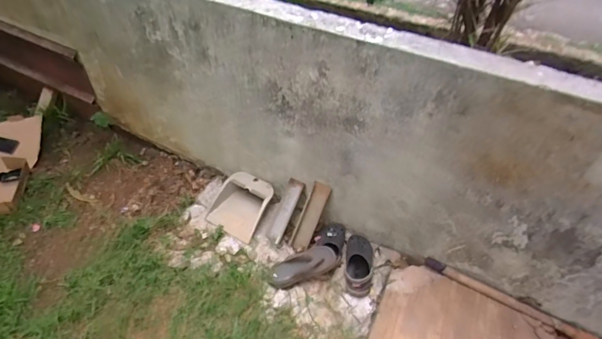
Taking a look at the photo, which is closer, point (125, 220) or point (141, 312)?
point (141, 312)

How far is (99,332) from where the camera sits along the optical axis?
4.253ft

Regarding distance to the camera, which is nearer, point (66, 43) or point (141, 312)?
point (141, 312)

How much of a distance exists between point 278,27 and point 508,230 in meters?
0.967

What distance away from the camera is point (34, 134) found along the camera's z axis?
6.212ft

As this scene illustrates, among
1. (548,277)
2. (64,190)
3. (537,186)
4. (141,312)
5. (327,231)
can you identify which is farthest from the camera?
(64,190)

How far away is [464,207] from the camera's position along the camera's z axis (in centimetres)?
121.6

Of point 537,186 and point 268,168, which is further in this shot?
point 268,168

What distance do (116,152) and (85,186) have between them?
0.232 meters

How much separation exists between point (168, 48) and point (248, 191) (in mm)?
663

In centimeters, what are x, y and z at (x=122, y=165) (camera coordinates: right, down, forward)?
(-89.5, -1.8, 186.2)

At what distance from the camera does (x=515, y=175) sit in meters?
1.066

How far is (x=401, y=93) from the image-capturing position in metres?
1.071

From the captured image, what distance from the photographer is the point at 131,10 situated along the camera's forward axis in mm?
1349

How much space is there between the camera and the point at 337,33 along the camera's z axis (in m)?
1.044

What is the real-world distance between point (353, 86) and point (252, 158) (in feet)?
2.030

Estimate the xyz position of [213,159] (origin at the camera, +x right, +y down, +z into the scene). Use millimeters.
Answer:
(-419, -49, 1779)

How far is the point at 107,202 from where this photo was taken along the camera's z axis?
1.724 m

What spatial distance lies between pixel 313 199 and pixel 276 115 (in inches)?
15.15

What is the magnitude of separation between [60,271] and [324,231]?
1.080 metres

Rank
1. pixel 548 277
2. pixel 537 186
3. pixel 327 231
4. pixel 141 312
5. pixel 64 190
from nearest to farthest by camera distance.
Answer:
pixel 537 186 → pixel 548 277 → pixel 141 312 → pixel 327 231 → pixel 64 190

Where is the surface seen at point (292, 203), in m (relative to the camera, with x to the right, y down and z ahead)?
(-0.036, 0.143, 1.567)

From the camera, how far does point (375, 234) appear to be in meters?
1.540
